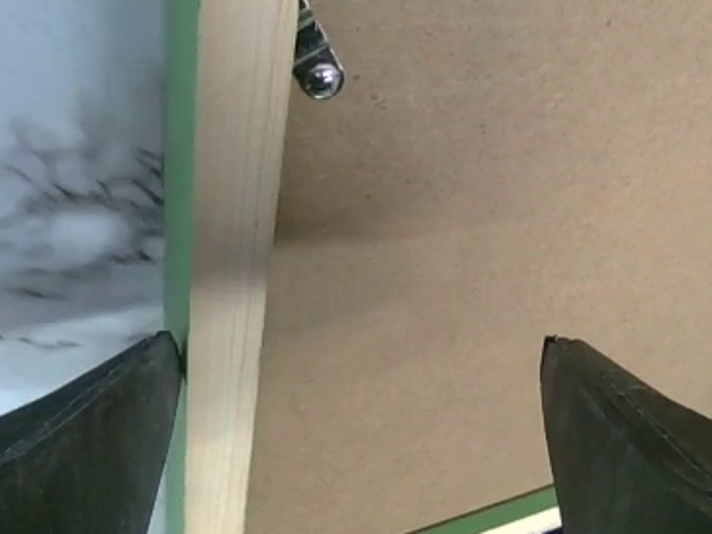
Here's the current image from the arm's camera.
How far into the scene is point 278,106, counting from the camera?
The depth is 12.6 cm.
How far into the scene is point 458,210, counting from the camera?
The depth is 17.9 cm.
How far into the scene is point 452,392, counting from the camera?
The depth is 22.6 cm.
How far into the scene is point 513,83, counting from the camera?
The depth is 16.1 cm.
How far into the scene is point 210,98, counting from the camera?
The depth is 12.1 cm.
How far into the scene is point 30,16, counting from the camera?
The depth is 11.8 cm.
